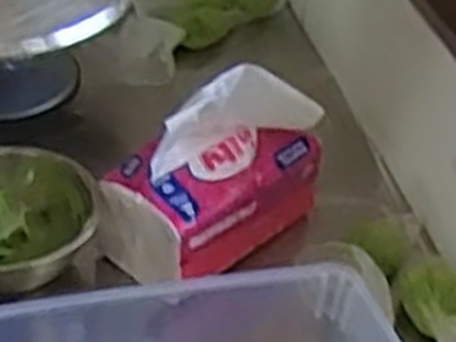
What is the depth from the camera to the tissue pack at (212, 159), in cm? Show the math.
Opposite edges: (120, 269), (311, 98)
Physical size parallel to the image plane ~ 22.5 cm
Apparent size = sqrt((311 - 120)**2 + (269 - 98)**2) = 256 px
Focal length ~ 990 px
Distance from the camera = focal length * physical size / apparent size = 990 * 22.5 / 256 = 87.0 cm
